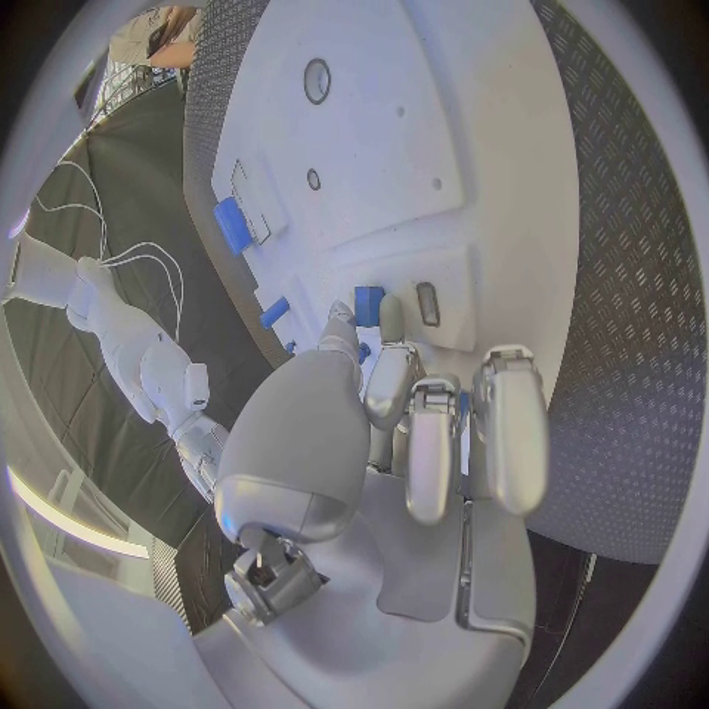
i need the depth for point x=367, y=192 approx. 9.6 cm
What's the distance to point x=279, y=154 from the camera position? approx. 12.0 cm
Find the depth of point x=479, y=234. approx. 7.7 cm
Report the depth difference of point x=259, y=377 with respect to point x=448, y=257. approx. 105.1 cm
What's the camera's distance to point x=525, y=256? approx. 6.7 cm
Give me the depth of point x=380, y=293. approx. 12.9 cm
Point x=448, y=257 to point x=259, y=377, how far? approx. 124.3 cm
